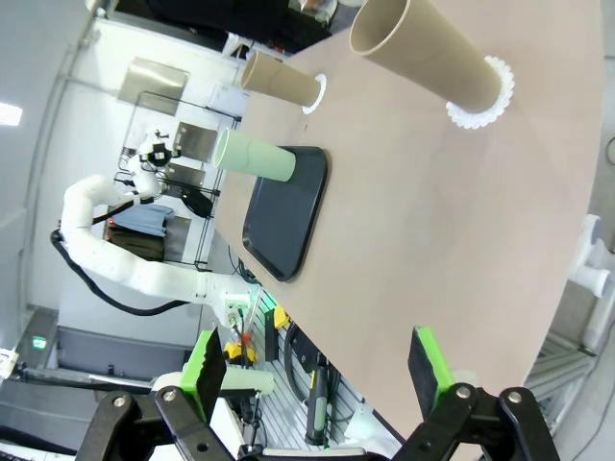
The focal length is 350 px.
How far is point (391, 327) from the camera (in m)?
0.407
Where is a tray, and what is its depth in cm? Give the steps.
Position in the image: (289, 215)
Edges: (266, 268), (302, 146)
Size in pixels = sqrt((302 - 266)**2 + (268 - 146)**2) = 127 px
True size ~ 26.4 cm
Depth = focal length * true size / size in pixels = 350 * 26.4 / 127 = 72.8 cm
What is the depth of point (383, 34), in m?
0.310
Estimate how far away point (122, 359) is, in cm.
432.7
